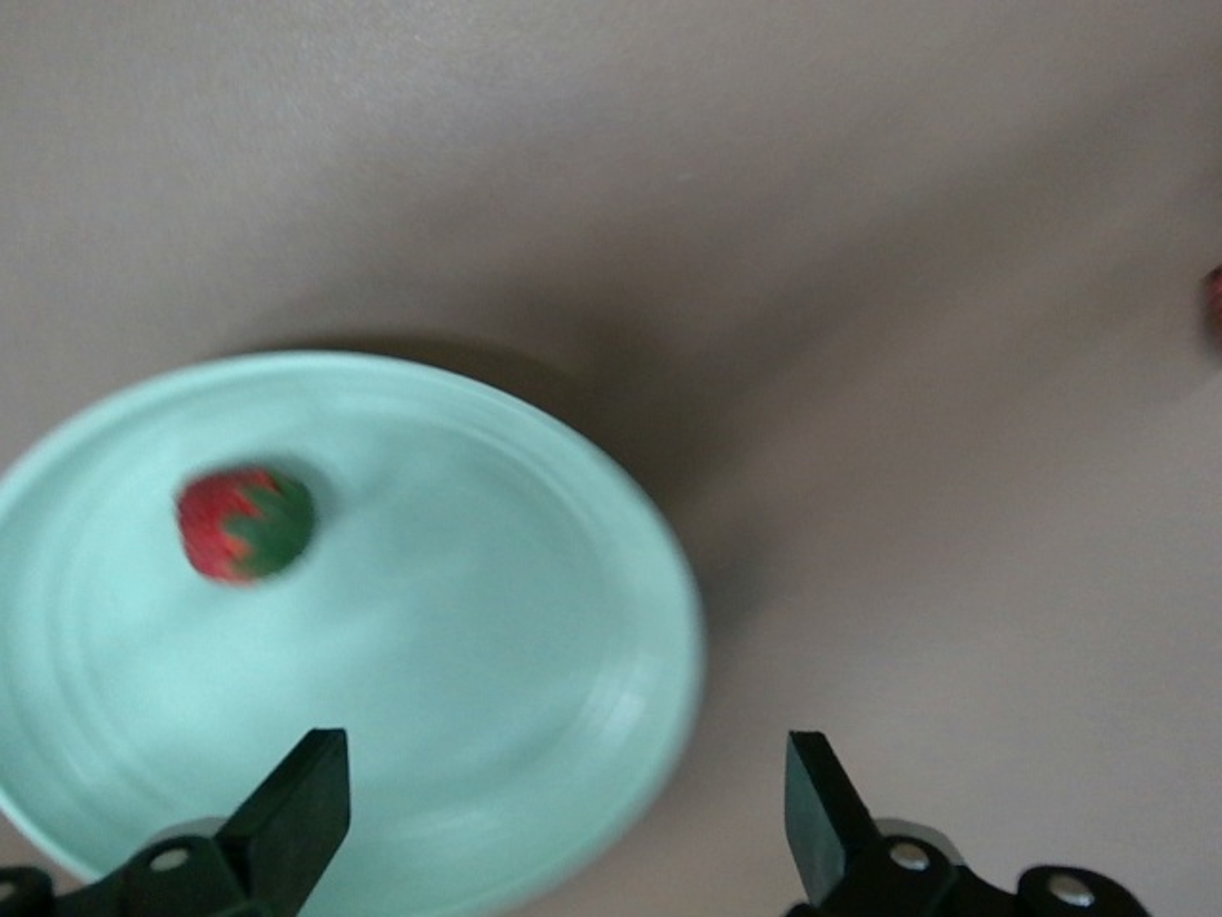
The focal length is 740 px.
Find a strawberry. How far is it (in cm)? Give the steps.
Location: (243, 516)
Opposite edges: (236, 469), (258, 577)
Size in the image = sqrt((258 - 236)^2 + (577 - 469)^2) = 110 px
True size: about 3.0 cm
Depth = focal length * true size / size in the image = 740 * 3.0 / 110 = 20.2 cm
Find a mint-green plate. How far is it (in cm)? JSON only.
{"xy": [485, 612], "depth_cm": 22.9}
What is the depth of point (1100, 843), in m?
0.343
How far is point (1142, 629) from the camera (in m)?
0.294
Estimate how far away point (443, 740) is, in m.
0.244
